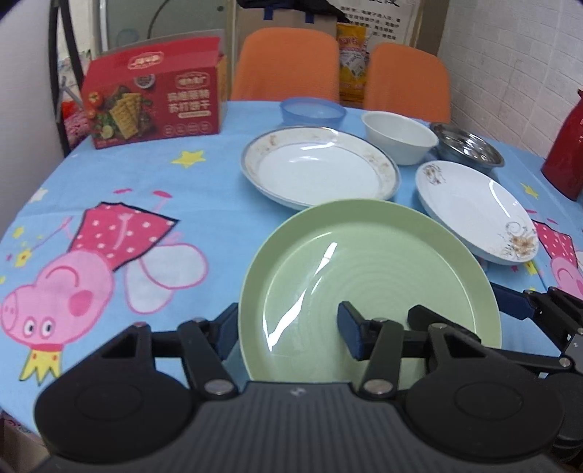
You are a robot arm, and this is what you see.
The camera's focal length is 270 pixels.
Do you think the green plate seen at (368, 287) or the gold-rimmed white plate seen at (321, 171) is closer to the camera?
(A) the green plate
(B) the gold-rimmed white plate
A
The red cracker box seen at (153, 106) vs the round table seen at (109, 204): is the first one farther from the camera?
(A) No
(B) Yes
B
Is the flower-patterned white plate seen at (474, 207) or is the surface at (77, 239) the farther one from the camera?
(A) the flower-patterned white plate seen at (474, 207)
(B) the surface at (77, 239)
A
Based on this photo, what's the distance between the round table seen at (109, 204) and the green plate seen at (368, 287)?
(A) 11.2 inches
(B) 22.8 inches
A
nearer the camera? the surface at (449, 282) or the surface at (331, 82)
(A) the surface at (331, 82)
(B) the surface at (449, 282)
B
